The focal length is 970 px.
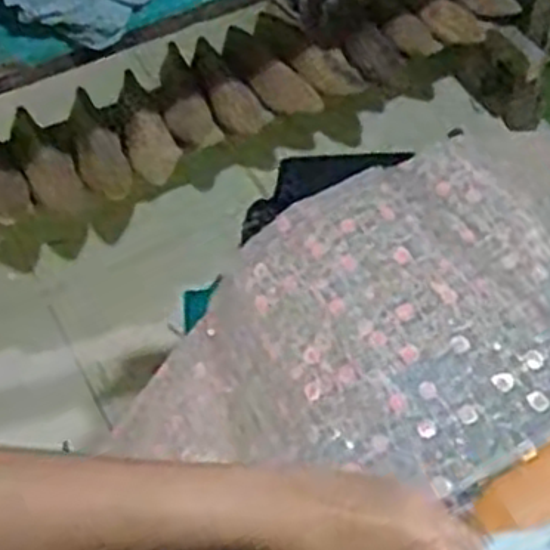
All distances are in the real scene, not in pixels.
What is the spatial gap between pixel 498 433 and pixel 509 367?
6.2cm

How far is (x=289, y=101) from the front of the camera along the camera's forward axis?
5.440 feet

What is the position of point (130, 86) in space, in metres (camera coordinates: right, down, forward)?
(-0.248, -0.324, 1.627)

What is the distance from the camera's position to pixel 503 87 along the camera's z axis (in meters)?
1.91

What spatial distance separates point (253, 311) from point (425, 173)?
0.22 meters

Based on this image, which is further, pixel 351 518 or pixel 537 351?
pixel 537 351

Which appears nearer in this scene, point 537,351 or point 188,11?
point 537,351

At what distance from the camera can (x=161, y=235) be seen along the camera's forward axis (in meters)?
1.81

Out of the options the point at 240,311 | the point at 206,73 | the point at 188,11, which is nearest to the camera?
the point at 240,311

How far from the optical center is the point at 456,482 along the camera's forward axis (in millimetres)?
841

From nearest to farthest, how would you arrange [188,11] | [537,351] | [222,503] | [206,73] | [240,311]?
[222,503], [537,351], [240,311], [188,11], [206,73]

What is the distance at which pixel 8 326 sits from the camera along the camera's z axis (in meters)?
1.57

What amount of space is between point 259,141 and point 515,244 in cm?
84.3

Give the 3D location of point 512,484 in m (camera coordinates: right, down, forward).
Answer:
(0.162, 0.142, 0.685)

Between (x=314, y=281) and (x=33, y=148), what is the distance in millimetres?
719

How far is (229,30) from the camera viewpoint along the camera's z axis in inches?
66.07

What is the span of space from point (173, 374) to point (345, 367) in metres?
0.23

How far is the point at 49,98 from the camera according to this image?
1572mm

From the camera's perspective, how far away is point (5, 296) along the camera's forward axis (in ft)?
5.37

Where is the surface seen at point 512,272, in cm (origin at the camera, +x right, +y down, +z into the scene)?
(22.5, -0.3, 93.2)

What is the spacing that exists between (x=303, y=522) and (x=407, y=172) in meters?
0.57

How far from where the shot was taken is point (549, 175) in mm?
1003
